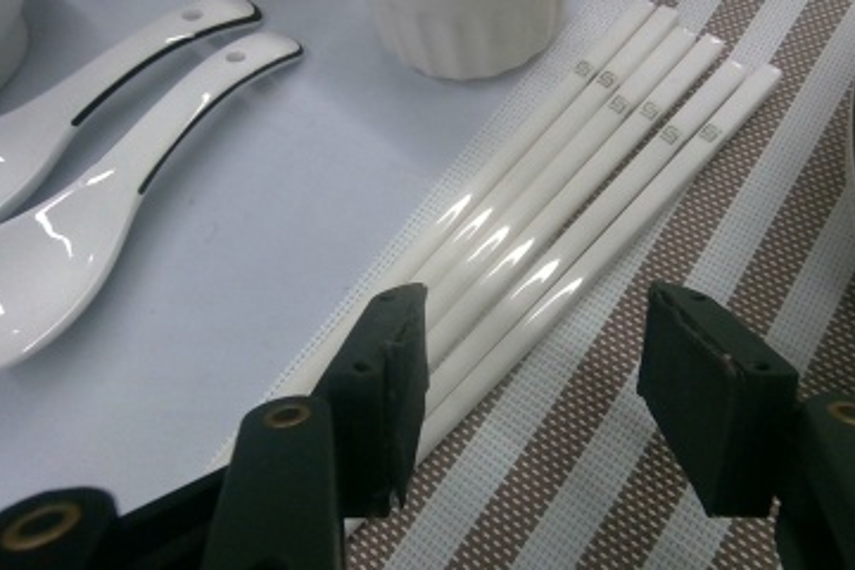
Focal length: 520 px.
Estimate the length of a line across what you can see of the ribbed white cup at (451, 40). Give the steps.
Actual size: about 4.9 cm
Edge pixels: (383, 40), (549, 40)
Apparent size = 549 - 383 = 166 px
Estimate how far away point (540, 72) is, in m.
0.157
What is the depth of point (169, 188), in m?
0.151
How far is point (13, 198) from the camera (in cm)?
14.3
